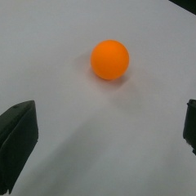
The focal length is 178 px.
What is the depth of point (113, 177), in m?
0.13
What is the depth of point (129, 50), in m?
0.23
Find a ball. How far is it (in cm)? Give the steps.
Pixel: (109, 60)
Edges: (104, 79), (115, 40)
Size in the image = √((115 − 104)² + (79 − 40)²) = 41 px
Real size ≈ 4.0 cm
Depth = focal length × real size / size in the image = 178 × 4.0 / 41 = 17.4 cm
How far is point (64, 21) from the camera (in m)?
0.24
